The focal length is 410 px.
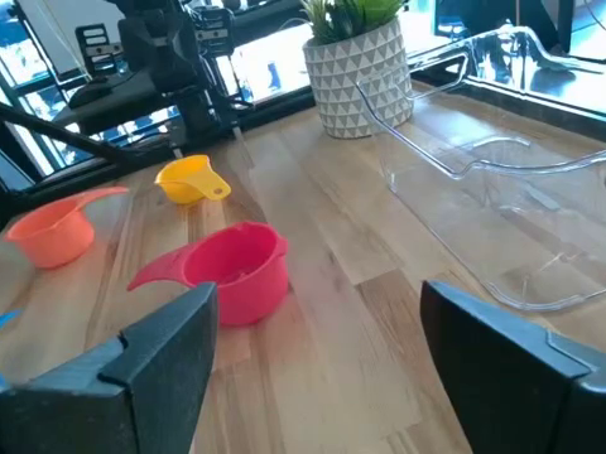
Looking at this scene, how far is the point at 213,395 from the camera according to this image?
26.4 cm

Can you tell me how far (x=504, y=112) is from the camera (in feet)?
1.632

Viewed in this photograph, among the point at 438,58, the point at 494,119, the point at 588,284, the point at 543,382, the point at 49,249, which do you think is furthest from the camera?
the point at 438,58

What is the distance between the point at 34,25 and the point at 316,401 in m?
3.336

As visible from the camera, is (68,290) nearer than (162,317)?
No

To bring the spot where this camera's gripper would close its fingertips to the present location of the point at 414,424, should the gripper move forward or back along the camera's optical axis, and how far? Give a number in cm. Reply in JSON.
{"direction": "forward", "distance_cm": 10.7}

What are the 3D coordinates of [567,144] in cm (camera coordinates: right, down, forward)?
(25.4, -7.9, 40.1)

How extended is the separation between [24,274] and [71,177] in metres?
0.278

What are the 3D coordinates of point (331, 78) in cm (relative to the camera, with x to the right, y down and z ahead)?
(3.5, -18.6, 51.3)

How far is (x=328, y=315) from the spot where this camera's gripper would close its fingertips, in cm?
19.3

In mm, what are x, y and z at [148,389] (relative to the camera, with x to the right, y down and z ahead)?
(-24, 26, 63)

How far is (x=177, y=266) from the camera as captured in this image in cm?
31.6

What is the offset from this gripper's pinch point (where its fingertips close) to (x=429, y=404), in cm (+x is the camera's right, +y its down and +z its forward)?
(6.3, 7.8, 11.4)

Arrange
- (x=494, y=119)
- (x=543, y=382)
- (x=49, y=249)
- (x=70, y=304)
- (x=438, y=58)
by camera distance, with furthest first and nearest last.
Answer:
(x=438, y=58) > (x=494, y=119) > (x=49, y=249) > (x=70, y=304) > (x=543, y=382)

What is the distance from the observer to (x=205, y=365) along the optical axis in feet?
0.302

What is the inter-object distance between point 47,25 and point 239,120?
9.125 feet

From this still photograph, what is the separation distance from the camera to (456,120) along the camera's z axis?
20.26 inches

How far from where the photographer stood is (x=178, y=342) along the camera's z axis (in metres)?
0.075

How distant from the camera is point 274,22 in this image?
102.3cm

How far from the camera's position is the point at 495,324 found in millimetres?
79

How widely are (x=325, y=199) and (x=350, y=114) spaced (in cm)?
15.5

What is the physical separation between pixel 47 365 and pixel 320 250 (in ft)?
0.825

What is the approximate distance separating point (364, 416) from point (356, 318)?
0.244ft

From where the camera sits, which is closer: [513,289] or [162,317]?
[162,317]

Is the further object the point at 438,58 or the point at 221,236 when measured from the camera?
the point at 438,58

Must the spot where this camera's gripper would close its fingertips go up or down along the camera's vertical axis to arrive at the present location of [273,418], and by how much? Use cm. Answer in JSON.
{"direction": "down", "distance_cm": 9.5}

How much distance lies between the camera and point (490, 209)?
1.149ft
